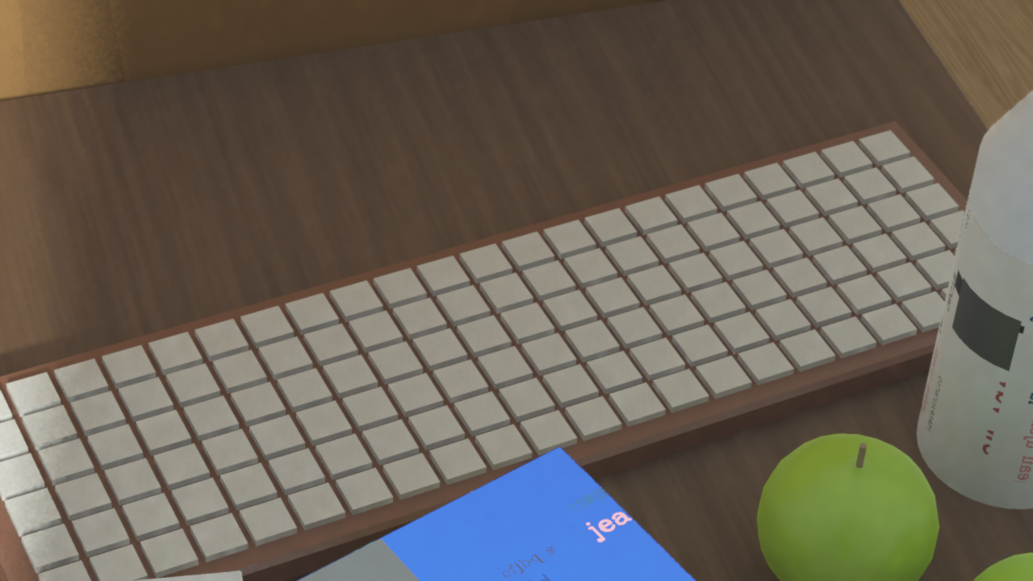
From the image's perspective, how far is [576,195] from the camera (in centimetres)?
111.0

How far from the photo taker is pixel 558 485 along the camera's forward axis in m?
0.601

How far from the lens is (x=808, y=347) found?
1024 mm

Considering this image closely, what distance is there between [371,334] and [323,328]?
0.066 feet

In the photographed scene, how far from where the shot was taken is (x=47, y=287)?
105.1 cm

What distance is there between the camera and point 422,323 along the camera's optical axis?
1022 millimetres

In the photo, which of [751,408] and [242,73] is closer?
[751,408]

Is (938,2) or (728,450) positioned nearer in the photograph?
(728,450)

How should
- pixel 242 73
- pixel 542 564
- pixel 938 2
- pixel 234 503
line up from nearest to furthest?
pixel 542 564 < pixel 234 503 < pixel 242 73 < pixel 938 2

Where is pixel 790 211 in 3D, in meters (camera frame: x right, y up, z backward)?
(0.114, 0.033, -1.083)

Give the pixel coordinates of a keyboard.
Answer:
(479, 369)

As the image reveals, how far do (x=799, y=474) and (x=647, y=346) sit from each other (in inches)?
4.62

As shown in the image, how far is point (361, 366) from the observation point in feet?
3.290

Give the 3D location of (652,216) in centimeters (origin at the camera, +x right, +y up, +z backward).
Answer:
(5.6, 3.1, -107.6)

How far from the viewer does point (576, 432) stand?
38.87 inches

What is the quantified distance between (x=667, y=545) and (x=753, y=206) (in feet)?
0.592

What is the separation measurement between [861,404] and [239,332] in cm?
24.6

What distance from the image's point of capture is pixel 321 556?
0.942 m
